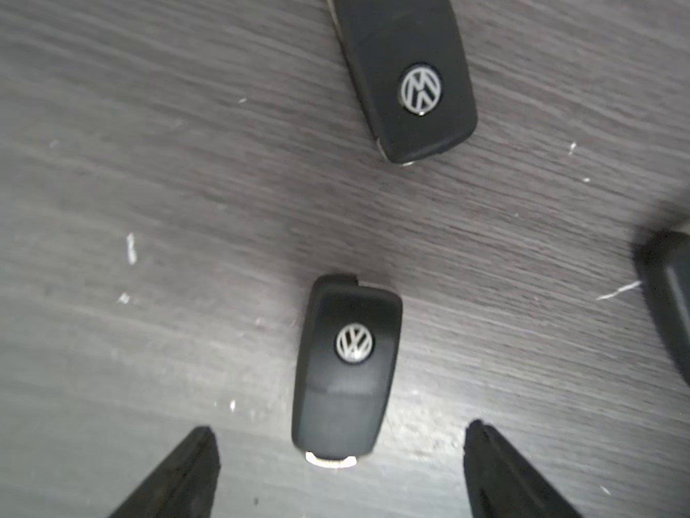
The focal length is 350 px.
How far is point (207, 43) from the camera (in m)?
0.113
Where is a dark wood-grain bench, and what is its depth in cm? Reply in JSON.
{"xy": [17, 192], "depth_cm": 11.8}
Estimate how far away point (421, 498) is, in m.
0.147
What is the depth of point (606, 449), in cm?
14.7
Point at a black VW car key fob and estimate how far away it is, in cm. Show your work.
Position in the image: (346, 366)
Edge pixels: (330, 461), (358, 284)
Apparent size = √((358 − 330)² + (461 − 284)²) = 179 px
Physical size ≈ 6.2 cm
Distance = focal length × physical size / apparent size = 350 × 6.2 / 179 = 12.1 cm
